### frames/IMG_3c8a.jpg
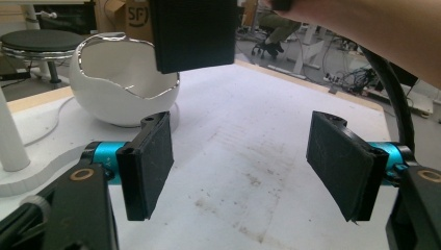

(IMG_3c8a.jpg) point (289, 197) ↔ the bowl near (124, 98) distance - 9 in
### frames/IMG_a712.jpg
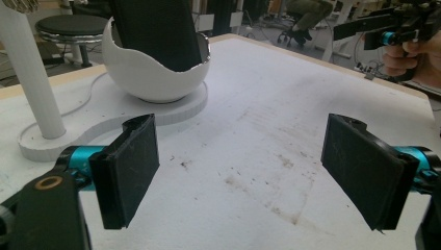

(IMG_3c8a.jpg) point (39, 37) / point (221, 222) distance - 48 in
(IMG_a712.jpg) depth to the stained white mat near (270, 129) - 12 in
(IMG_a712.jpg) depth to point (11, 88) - 13 in
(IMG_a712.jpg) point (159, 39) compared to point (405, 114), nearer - point (159, 39)
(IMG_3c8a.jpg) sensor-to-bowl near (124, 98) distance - 10 in
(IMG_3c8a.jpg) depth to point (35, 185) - 9 in
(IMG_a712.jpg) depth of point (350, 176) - 3 in
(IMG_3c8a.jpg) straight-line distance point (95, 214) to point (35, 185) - 9 in
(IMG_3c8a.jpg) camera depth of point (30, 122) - 11 in
